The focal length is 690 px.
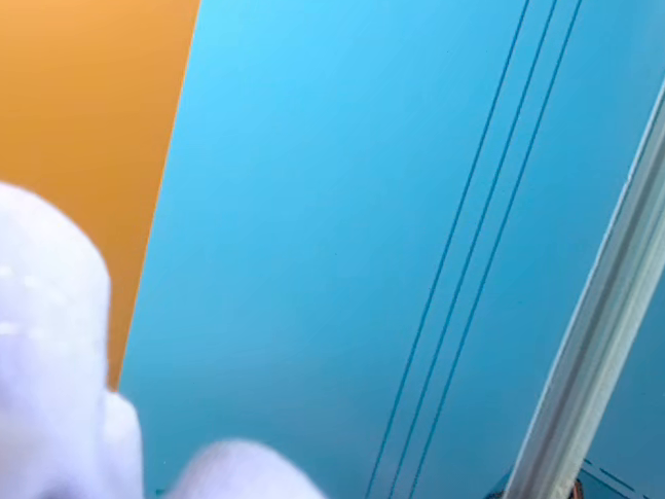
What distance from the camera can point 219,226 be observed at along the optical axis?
49.5 centimetres

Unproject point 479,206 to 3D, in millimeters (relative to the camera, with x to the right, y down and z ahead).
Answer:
(121, -38, 703)

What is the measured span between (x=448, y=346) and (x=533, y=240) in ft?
0.437

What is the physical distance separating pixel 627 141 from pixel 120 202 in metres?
0.592

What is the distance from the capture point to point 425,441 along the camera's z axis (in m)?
0.784

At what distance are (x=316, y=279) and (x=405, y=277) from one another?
108 mm

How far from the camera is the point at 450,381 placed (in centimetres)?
77.6

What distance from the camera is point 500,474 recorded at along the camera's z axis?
36.33 inches

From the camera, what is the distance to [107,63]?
15.30 inches

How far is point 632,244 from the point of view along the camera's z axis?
0.866 metres

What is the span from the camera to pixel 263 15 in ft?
1.510

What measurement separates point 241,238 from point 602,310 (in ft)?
1.670

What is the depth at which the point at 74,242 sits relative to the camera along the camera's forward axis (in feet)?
0.348

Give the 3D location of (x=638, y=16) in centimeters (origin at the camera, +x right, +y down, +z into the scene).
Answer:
(27.0, -20.7, 76.8)

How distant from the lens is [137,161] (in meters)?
0.426

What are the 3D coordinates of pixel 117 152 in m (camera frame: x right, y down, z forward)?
(-0.134, -0.057, 0.413)
